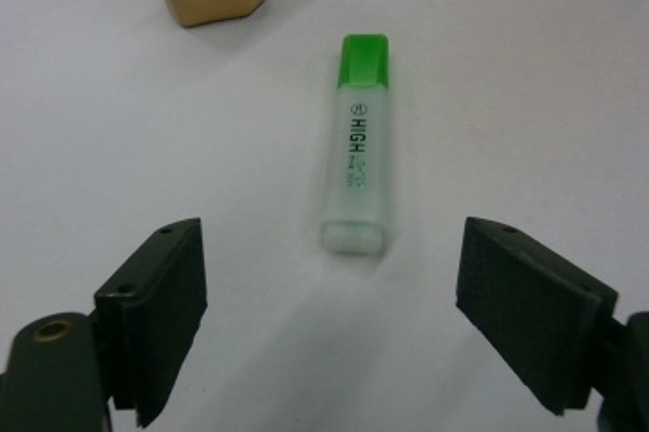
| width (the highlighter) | 0.025 metres. |
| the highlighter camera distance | 0.169 metres. |
